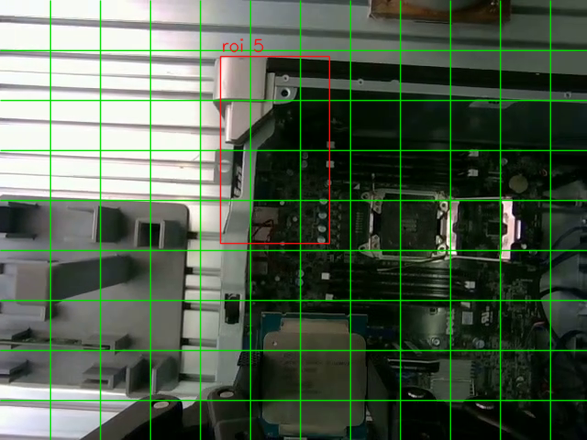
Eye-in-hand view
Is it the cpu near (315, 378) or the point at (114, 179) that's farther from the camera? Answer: the point at (114, 179)
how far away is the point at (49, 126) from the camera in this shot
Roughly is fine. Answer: 0.42 m
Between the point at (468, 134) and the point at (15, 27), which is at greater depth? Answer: the point at (15, 27)
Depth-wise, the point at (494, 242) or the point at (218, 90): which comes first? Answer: the point at (218, 90)
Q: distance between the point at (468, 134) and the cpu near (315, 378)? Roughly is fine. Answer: 0.30 m
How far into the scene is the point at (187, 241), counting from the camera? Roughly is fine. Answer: 0.41 m
